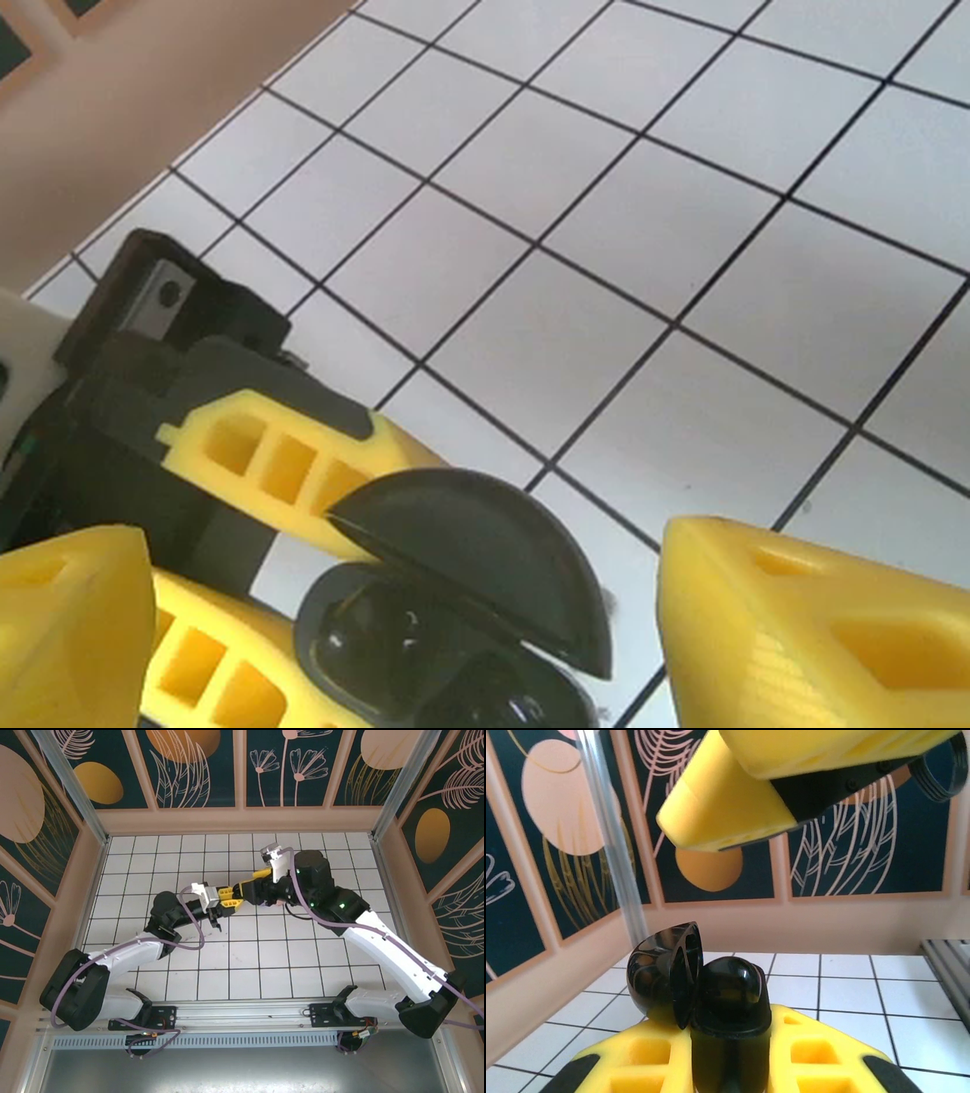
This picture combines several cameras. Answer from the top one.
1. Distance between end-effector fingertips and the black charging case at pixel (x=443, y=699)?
About 2.1 inches from the black charging case at pixel (x=443, y=699).
